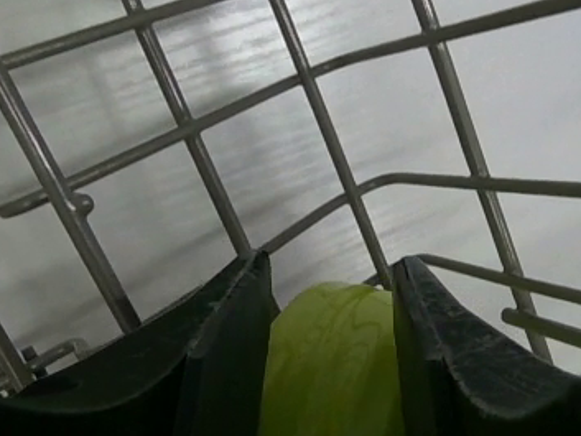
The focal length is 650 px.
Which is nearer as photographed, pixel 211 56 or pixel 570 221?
pixel 211 56

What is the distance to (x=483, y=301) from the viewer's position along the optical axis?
0.268 meters

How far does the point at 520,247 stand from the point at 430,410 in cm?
20.8

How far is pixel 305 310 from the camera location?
152 millimetres

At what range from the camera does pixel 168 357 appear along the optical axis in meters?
0.089

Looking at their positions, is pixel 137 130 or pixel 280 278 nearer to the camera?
pixel 137 130

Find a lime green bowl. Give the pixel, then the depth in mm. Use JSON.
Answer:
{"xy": [331, 435], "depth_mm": 125}

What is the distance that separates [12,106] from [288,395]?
7.6 centimetres

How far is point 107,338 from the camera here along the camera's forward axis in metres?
0.207

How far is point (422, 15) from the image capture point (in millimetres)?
153

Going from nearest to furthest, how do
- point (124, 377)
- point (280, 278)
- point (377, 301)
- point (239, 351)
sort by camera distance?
point (124, 377) → point (239, 351) → point (377, 301) → point (280, 278)

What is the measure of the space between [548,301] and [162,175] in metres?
0.183

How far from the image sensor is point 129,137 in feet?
0.670

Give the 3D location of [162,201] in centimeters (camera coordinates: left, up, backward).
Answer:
(4.0, 0.5, -20.9)

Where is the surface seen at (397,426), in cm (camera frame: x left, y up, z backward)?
(-2.1, -4.1, -12.5)

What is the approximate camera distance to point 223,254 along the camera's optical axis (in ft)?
0.715

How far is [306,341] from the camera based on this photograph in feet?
0.465

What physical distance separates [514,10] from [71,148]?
0.438 ft
